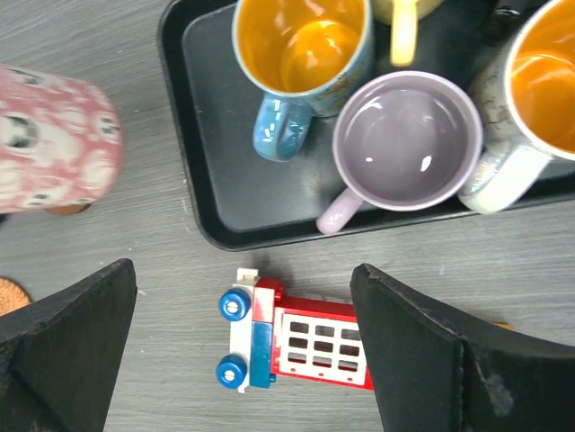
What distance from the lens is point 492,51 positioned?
0.320 meters

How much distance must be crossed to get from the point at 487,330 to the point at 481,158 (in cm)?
19.9

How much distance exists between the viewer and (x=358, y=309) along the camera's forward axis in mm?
144

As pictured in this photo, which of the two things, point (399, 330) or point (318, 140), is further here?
point (318, 140)

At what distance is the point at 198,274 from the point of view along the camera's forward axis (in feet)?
1.324

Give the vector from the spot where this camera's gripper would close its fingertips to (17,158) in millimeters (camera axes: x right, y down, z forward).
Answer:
(-124, -50, 42)

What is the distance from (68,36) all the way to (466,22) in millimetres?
391

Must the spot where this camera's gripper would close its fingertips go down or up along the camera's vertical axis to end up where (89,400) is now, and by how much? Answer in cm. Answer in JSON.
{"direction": "down", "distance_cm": 3.1}

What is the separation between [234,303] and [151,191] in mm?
161

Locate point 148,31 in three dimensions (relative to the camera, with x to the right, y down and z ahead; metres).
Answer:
(-0.141, -0.186, 0.382)

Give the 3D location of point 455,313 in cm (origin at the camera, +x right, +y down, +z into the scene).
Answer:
(4.0, 2.4, 9.7)

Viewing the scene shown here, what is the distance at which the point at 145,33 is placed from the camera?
383 millimetres

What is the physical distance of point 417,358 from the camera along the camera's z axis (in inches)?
3.73

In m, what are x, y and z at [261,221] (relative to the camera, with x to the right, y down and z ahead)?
(-0.026, 0.006, 0.379)

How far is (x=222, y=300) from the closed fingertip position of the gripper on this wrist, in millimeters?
197

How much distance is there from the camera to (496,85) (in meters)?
0.227

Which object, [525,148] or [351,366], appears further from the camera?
[351,366]

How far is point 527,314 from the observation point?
13.31 inches

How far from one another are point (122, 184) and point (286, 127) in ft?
0.753

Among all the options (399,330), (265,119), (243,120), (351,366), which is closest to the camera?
(399,330)

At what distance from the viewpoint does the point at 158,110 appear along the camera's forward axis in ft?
1.282

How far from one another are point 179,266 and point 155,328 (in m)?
0.082

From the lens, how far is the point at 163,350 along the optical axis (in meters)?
0.426

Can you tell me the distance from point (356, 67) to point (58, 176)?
0.628 ft

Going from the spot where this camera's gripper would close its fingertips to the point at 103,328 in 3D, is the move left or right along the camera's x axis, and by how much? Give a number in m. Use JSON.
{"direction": "left", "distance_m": 0.037}

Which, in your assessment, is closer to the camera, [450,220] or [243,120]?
[450,220]

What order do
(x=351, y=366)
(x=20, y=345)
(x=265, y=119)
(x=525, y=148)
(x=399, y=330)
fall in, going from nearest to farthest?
(x=20, y=345) → (x=399, y=330) → (x=525, y=148) → (x=265, y=119) → (x=351, y=366)
